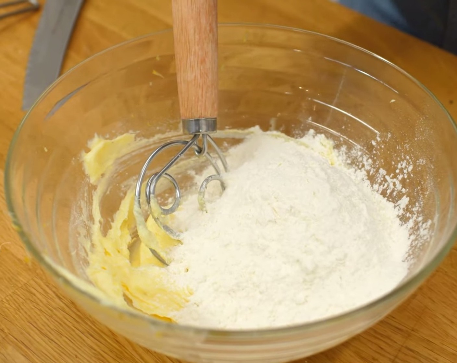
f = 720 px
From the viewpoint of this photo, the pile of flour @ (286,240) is 0.444 meters away.
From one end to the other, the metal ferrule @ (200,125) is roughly 0.022 meters.
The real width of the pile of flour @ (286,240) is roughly 0.146 meters.
